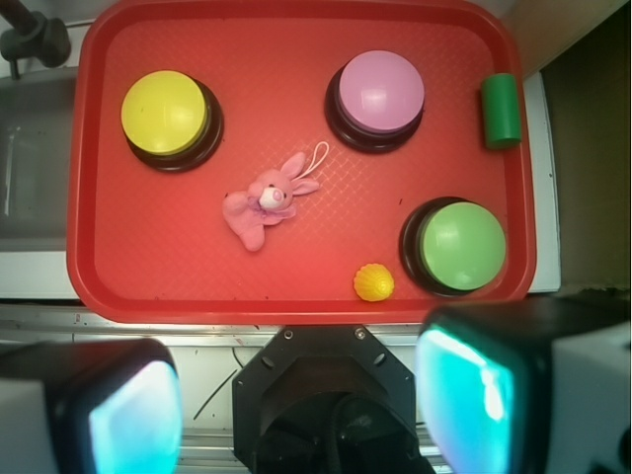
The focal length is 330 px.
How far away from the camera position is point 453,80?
30.0cm

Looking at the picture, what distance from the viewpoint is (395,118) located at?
26.0 centimetres

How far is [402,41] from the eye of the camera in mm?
300

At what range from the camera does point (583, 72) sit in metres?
0.264

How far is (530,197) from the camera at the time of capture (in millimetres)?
282

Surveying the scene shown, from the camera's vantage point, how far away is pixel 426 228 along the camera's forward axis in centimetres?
25.9

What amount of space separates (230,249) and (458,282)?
191 mm

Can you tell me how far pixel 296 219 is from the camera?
0.288m

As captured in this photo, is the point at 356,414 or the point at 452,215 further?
the point at 452,215

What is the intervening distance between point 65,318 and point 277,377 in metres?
0.200

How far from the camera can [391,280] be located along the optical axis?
0.263 meters

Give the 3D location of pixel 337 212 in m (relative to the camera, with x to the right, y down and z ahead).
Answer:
(0.033, -0.026, 0.290)

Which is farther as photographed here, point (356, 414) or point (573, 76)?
point (573, 76)

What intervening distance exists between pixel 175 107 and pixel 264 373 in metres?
0.225

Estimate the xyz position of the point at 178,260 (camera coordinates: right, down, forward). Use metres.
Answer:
(-0.107, 0.016, 0.283)

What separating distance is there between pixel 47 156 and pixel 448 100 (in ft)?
1.251

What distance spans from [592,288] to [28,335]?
1.681 feet

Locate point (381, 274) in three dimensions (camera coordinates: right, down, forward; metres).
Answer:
(0.066, 0.026, 0.266)

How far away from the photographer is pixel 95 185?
0.930 feet

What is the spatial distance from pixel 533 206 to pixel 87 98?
1.353ft

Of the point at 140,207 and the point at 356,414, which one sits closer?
the point at 356,414
